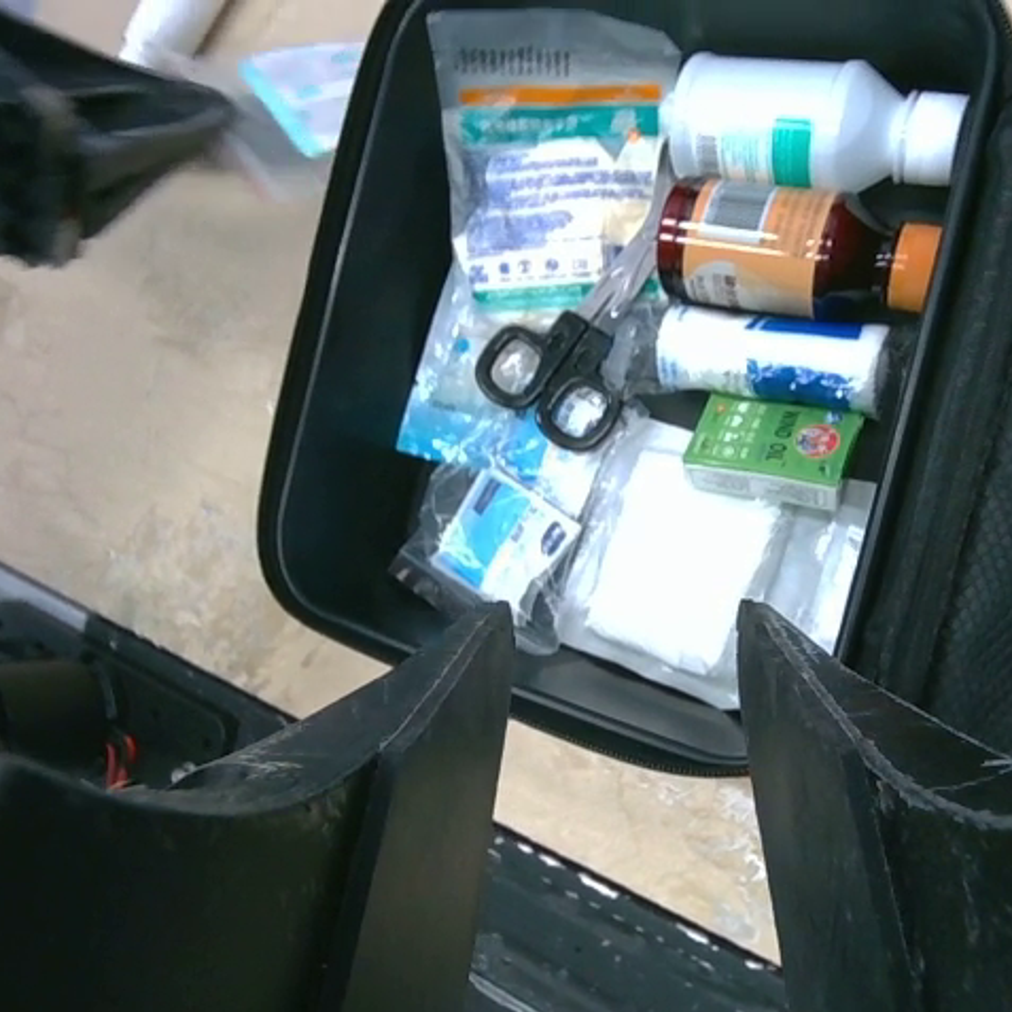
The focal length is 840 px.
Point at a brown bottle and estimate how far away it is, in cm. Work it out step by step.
Location: (792, 253)
Endpoints: (790, 314), (804, 189)
Apparent size = √((804 − 790)² + (314 − 189)²) = 126 px
Physical size ≈ 4.1 cm
Depth = focal length × physical size / apparent size = 840 × 4.1 / 126 = 27.3 cm
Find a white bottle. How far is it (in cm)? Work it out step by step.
Location: (745, 117)
Endpoints: (807, 186), (818, 61)
Apparent size = √((818 − 807)² + (186 − 61)²) = 125 px
Physical size ≈ 4.1 cm
Depth = focal length × physical size / apparent size = 840 × 4.1 / 125 = 27.6 cm
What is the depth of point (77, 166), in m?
0.274
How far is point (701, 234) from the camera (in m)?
0.290
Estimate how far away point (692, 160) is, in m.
0.302
